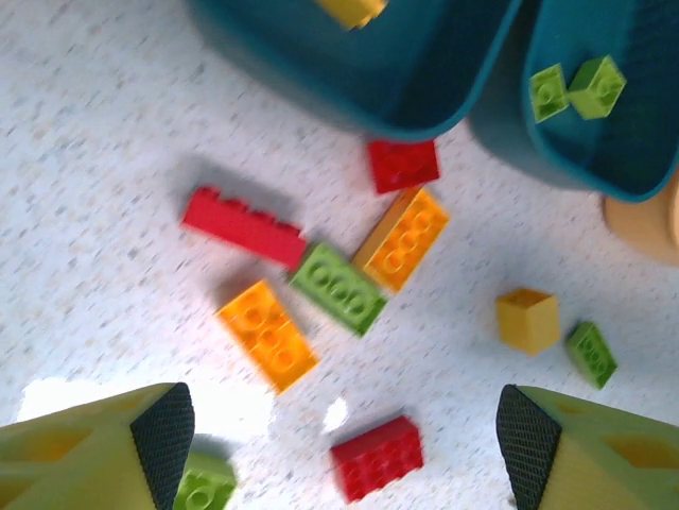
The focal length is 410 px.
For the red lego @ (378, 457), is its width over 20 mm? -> yes
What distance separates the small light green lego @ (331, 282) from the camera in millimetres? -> The depth is 259 mm.
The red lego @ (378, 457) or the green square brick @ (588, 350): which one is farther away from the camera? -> The green square brick is farther.
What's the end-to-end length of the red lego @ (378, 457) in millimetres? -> around 64 mm
